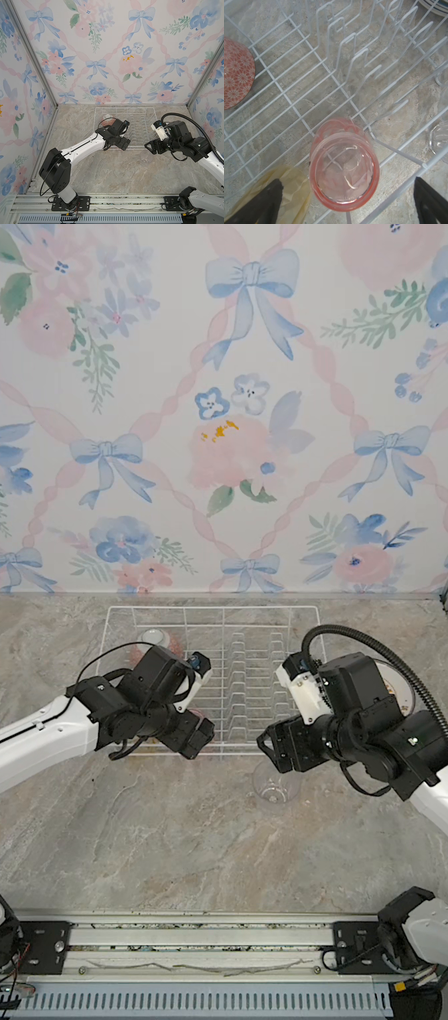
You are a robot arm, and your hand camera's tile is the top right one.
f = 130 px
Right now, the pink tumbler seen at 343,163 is 0.022 m from the gripper tips.
